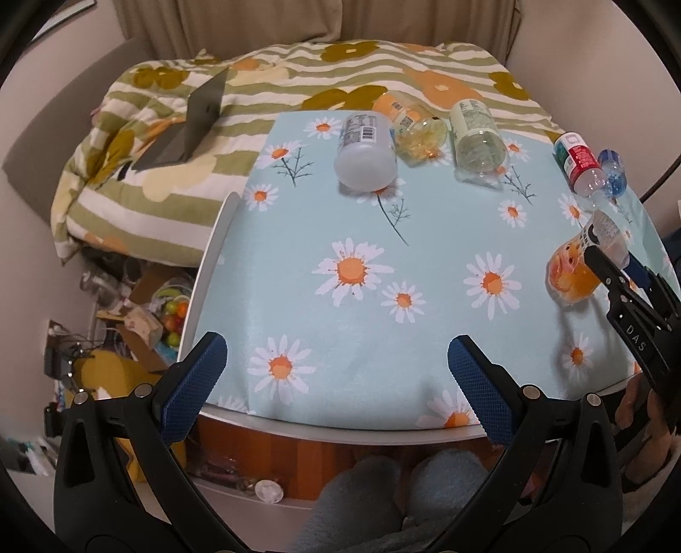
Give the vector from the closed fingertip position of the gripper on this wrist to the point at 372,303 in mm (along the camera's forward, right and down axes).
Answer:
(83, 28, 1)

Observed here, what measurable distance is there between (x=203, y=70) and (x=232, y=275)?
1273 mm

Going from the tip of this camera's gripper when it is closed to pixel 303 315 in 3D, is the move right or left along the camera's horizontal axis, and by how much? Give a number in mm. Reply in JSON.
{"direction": "left", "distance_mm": 29}

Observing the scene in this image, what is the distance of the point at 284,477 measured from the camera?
674 mm

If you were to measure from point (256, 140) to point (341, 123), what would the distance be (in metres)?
0.373

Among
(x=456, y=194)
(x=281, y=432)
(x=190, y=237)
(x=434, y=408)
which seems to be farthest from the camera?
(x=190, y=237)

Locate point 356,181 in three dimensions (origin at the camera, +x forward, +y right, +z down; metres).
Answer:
(0.252, 0.018, -0.078)

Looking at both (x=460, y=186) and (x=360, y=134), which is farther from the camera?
(x=460, y=186)

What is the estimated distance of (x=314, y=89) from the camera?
2.452 ft

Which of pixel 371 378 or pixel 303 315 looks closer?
pixel 371 378

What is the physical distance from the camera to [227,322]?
0.200 m

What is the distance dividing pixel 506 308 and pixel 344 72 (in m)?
0.947

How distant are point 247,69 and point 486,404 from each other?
47.48 inches

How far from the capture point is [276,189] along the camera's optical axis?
27.8 cm

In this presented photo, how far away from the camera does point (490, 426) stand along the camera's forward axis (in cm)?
6.6

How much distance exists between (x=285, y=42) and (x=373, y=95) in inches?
34.58

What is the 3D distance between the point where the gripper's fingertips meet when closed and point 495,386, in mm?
81

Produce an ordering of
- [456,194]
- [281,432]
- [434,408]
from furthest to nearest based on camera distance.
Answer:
1. [456,194]
2. [434,408]
3. [281,432]

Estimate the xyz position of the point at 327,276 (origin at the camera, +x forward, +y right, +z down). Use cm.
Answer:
(22.7, -0.9, 1.4)

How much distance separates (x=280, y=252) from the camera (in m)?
0.240

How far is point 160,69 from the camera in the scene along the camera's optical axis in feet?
2.397

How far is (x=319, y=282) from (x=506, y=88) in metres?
1.129

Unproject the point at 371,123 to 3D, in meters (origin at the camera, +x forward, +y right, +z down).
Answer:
(0.236, 0.033, -0.136)

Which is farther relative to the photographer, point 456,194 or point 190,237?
point 190,237

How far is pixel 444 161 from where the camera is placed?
29.0cm

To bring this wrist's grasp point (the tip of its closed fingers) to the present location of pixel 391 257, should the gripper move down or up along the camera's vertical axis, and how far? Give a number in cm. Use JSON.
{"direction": "up", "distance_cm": 3.8}

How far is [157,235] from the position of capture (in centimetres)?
59.2
